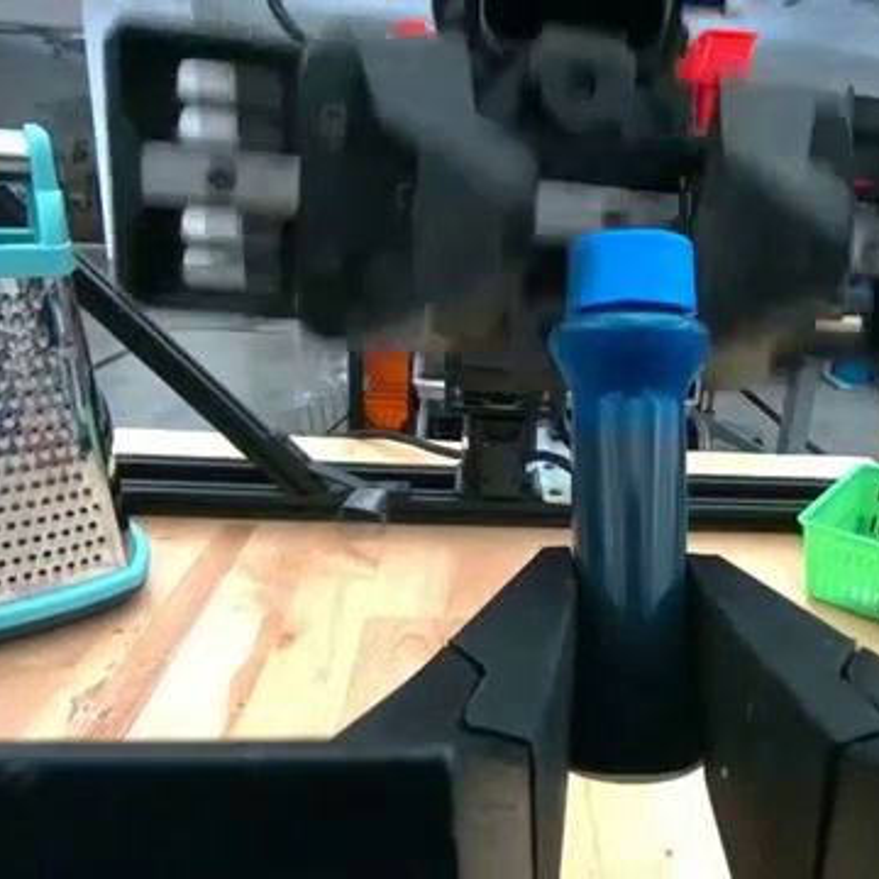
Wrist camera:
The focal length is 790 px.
Depth estimate for the blue cap located at column 628, row 274, please. Answer in inches.
Answer:
Maybe 4.0 inches.
Measure the blue cap located at column 628, row 274 for me, longest side. Answer in inches.
Answer:
I'd guess 0.7 inches.
